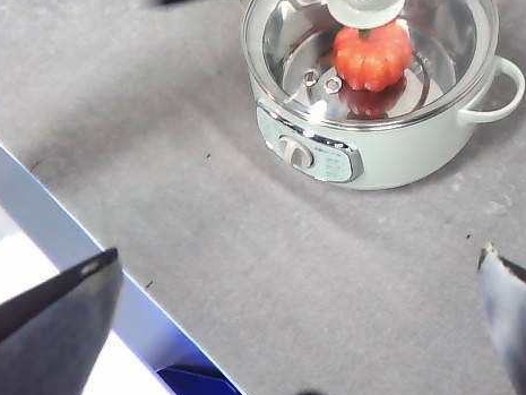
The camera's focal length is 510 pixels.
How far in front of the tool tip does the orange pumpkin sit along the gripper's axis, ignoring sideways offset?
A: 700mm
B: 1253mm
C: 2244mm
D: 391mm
D: 391mm

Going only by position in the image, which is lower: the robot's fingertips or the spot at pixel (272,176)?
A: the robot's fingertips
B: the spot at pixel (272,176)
A: the robot's fingertips

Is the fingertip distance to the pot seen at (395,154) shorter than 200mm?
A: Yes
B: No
B: No

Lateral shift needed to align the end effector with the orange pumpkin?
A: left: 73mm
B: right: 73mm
B: right: 73mm

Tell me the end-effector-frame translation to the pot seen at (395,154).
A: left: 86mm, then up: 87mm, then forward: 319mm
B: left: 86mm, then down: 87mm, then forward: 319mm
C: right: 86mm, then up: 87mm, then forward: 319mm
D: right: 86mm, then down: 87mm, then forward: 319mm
D: right: 86mm, then down: 87mm, then forward: 319mm

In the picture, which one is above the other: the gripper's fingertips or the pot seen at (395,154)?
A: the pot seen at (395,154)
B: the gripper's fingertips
A: the pot seen at (395,154)

